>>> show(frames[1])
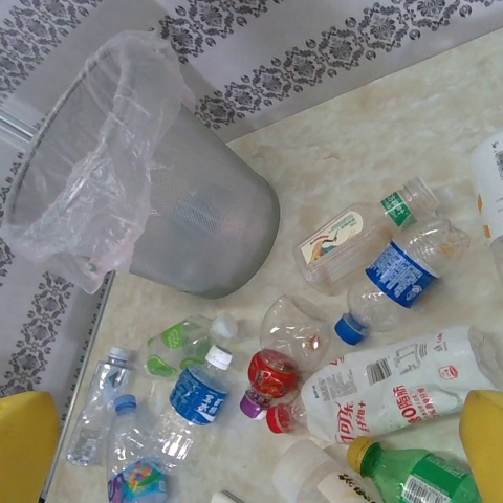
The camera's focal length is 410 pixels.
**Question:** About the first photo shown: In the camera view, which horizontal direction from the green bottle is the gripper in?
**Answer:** left

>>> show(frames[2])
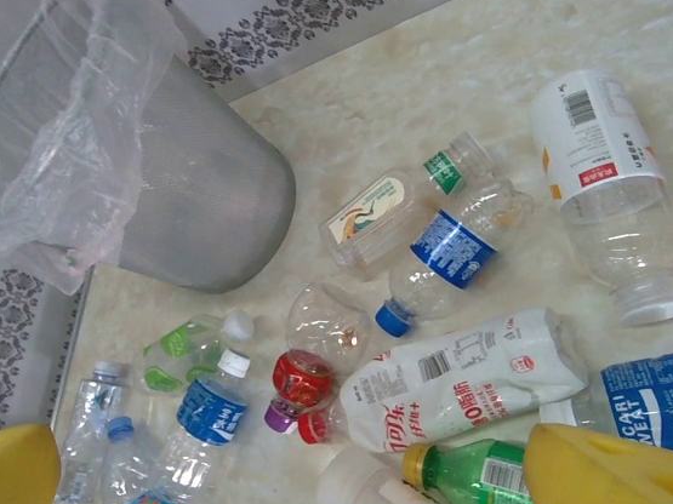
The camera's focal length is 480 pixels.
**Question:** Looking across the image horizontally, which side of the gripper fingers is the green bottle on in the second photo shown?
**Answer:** right

